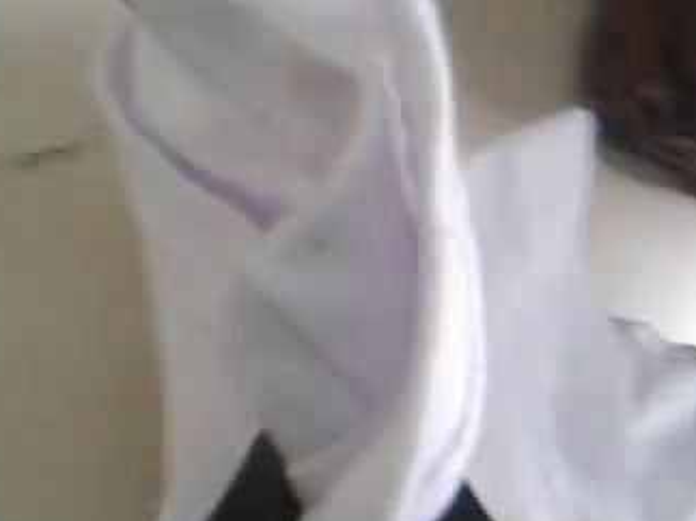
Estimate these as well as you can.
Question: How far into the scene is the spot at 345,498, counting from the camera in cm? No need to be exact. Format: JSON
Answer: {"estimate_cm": 10}

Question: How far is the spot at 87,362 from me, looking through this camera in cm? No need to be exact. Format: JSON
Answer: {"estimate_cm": 24}

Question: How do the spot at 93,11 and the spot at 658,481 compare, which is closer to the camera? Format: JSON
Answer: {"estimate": "spot at 93,11"}

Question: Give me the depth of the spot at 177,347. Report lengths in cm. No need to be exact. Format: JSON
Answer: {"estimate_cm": 25}

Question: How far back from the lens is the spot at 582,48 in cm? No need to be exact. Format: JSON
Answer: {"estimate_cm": 32}

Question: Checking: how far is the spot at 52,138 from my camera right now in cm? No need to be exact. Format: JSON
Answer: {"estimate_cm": 23}

